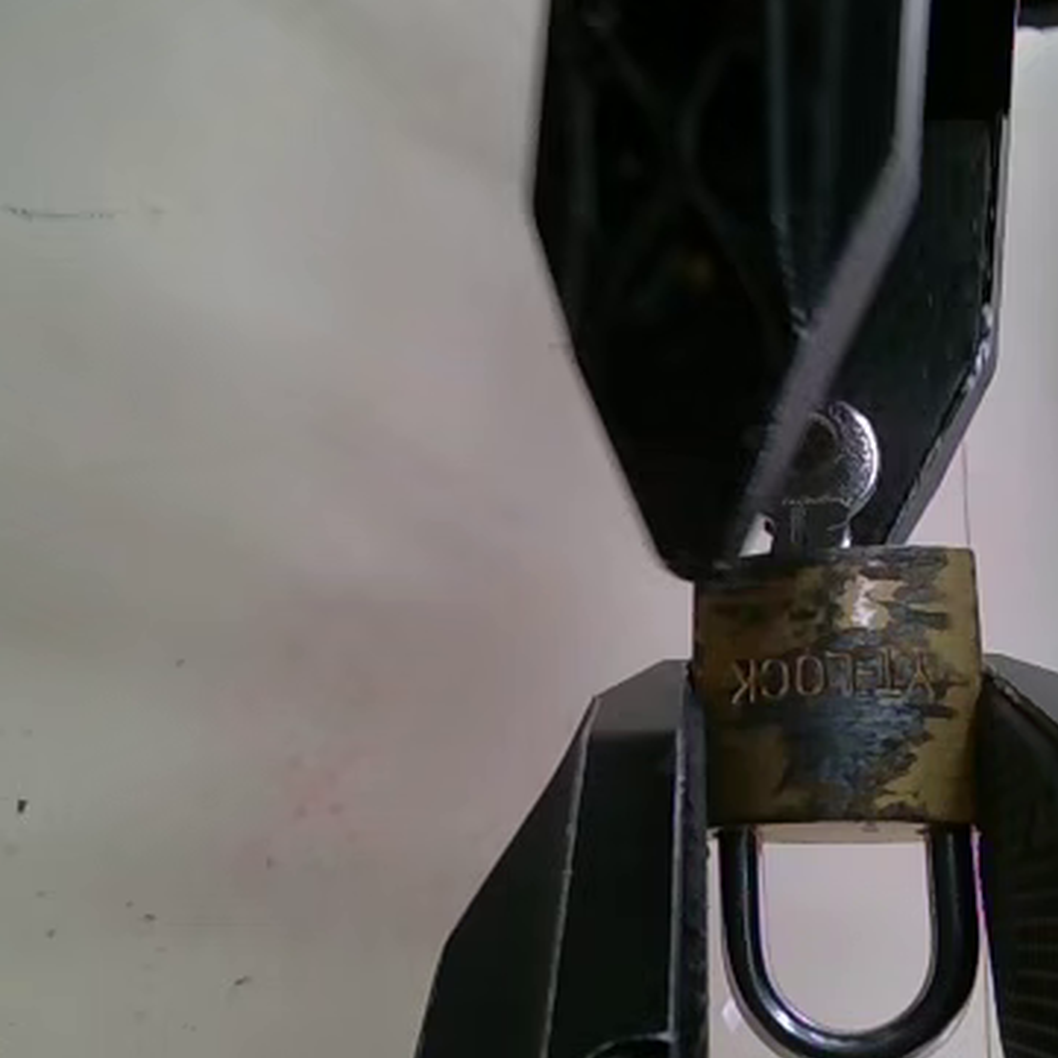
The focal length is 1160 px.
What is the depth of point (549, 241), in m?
0.088
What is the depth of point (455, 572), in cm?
18.3
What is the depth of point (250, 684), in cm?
15.3
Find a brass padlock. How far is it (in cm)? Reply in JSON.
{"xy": [833, 657], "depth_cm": 9.0}
